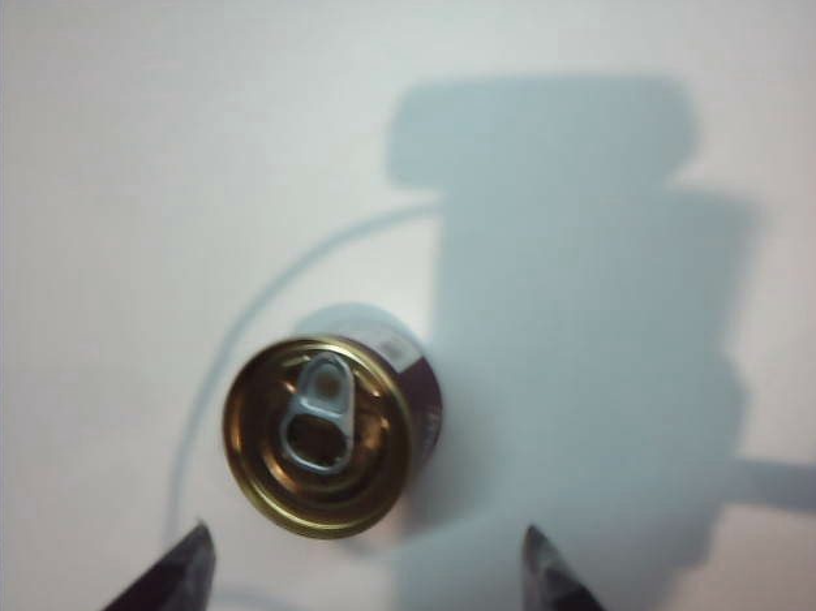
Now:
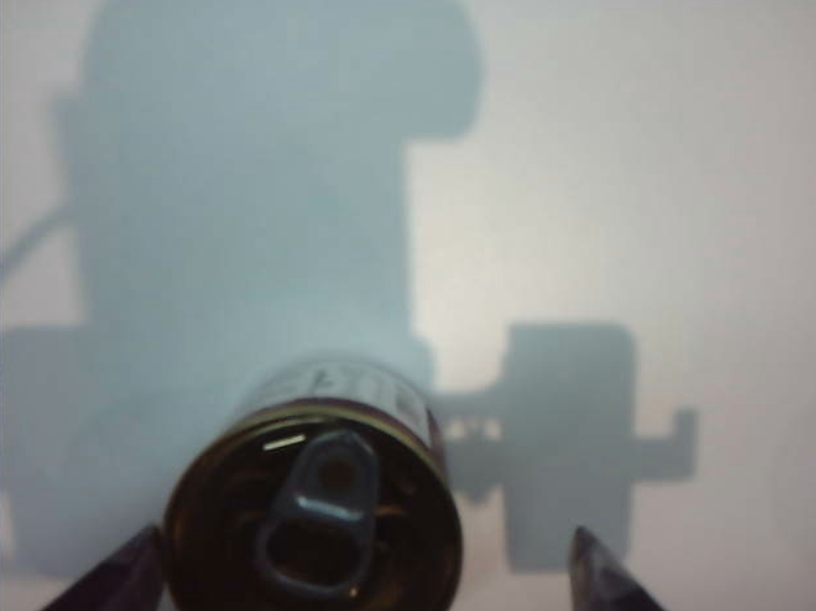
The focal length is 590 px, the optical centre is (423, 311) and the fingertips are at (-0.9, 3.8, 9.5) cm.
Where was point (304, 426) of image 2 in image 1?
[307, 350]
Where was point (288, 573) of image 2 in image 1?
[301, 455]
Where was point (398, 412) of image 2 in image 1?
[381, 350]
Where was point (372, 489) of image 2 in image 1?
[349, 398]
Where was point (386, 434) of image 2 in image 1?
[357, 359]
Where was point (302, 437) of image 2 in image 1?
[306, 358]
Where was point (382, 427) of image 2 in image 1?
[358, 355]
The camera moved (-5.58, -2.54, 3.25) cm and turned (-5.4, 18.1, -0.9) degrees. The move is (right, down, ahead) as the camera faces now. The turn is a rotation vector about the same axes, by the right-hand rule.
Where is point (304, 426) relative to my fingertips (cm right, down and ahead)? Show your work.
In image 1: (307, 350)
Lens distortion: small
With the camera's turn undone = (307, 350) rotated by (5.4, -18.1, 0.9) degrees = (93, 292)
Shift in x = 93 - 304 = -211 px
Pixels from centre = 93 - 423 = -330 px
Depth = (focal length * move right - pixels from centre * move ahead) / shift = (590 * (-5.58) - (-330) * 3.25) / (-211) = (-3292.2 - (-1072.5)) / (-211) = -2219.7 / (-211) = 10.5 cm
Right of the camera = (x - centre x) * depth / focal length = (304 - 423) * 10.5 / 590 = -2.1 cm
Down from the camera = (y - centre y) * depth / focal length = (426 - 311) * 10.5 / 590 = 2.0 cm
From the fingertips = (right, down, depth) - fingertips = (-2.1, 2.0, 10.5) - (-0.9, 3.8, 9.5) = (-1.2, -1.8, 1.0) cm
Is that point where the fingertips would close? no
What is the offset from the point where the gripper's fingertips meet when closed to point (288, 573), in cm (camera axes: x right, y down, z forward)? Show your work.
In image 1: (301, 455)
Lens distortion: small
With the camera's turn undone = (301, 455) rotated by (5.4, -18.1, 0.9) degrees = (88, 407)
Shift in x = 88 - 288 = -200 px
Pixels from centre = 88 - 423 = -335 px
Depth = (focal length * move right - pixels from centre * move ahead) / shift = (590 * (-5.58) - (-335) * 3.25) / (-200) = (-3292.2 - (-1088.75)) / (-200) = -2203.45 / (-200) = 11.0 cm
Right of the camera = (x - centre x) * depth / focal length = (288 - 423) * 11.0 / 590 = -2.5 cm
Down from the camera = (y - centre y) * depth / focal length = (573 - 311) * 11.0 / 590 = 4.9 cm
From the fingertips = (right, down, depth) - fingertips = (-2.5, 4.9, 11.0) - (-0.9, 3.8, 9.5) = (-1.6, 1.1, 1.5) cm
Is that point where the fingertips would close? maybe
